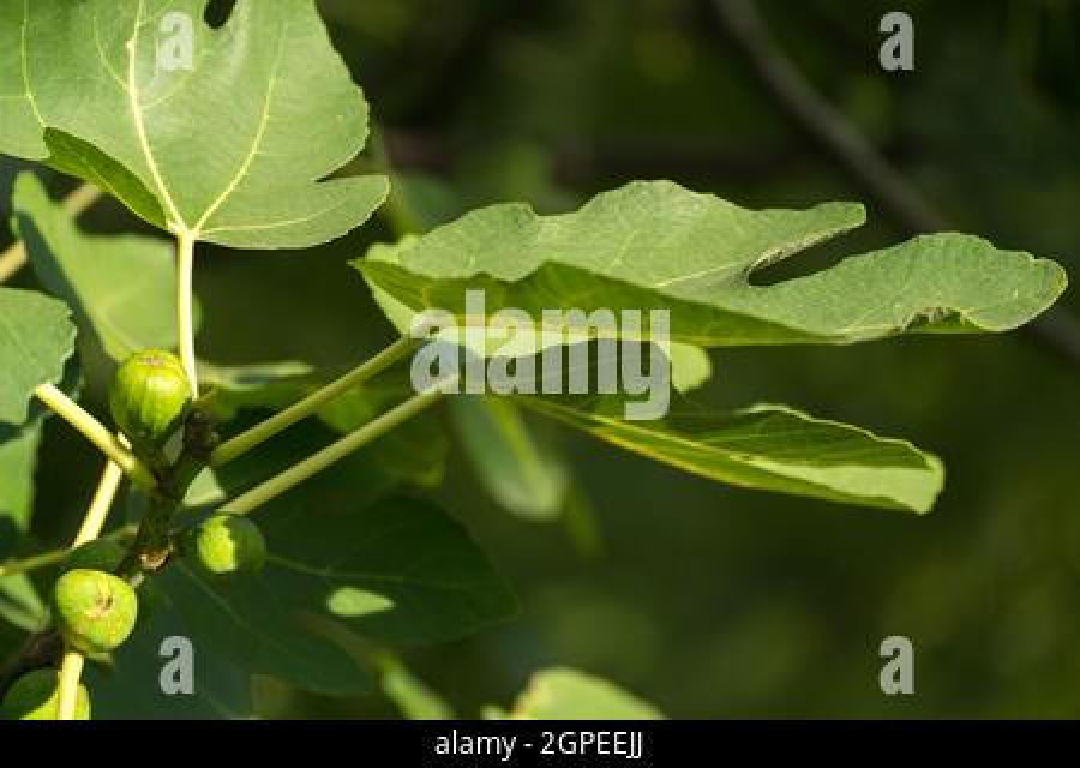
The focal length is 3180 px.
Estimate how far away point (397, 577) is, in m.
0.994
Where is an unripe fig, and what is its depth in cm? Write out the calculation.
Location: (150, 397)
Endpoints: (142, 445), (157, 351)
Size in the image = √((157 − 142)² + (445 − 351)²) = 95 px
Physical size ≈ 2.5 cm
Distance from the camera = focal length × physical size ÷ size in the image = 3180 × 2.5 ÷ 95 = 83.7 cm
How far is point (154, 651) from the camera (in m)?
1.003
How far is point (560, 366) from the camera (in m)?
0.858
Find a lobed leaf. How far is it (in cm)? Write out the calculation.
Location: (711, 270)
Endpoints: (361, 260), (1062, 289)
Size in the image = √((1062 − 361)² + (289 − 260)²) = 702 px
Physical size ≈ 18.5 cm
Distance from the camera = focal length × physical size ÷ size in the image = 3180 × 18.5 ÷ 702 = 83.8 cm
